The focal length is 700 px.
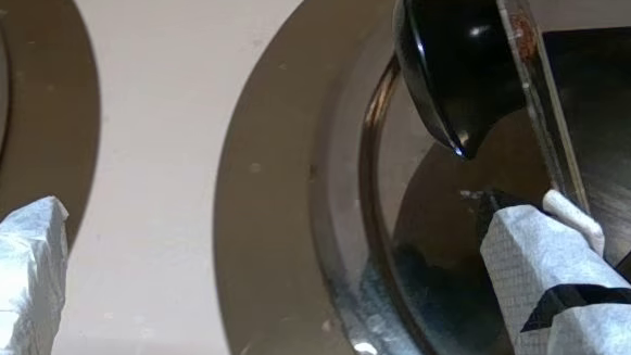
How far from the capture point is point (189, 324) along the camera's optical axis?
0.193m

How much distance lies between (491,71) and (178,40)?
0.428 ft

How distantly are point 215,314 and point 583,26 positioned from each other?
0.163 metres

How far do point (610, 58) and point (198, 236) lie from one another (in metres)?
0.150

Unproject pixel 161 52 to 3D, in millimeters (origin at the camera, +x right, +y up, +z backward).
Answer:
(-55, 44, -250)

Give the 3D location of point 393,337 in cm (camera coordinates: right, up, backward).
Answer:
(2.1, -4.3, -19.0)

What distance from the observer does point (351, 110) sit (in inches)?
9.02

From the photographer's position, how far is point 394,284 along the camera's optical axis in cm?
19.9

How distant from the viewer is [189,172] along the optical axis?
222 millimetres

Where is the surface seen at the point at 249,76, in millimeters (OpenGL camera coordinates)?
(-23, 34, -242)

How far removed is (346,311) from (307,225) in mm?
29

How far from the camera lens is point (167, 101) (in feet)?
0.779

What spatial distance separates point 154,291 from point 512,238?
117 millimetres

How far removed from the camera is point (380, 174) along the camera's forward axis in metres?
0.218

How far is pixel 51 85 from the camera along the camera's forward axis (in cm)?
24.0

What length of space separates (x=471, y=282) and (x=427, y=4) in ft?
0.265

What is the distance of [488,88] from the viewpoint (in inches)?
6.22

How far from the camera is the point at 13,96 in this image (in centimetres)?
23.6
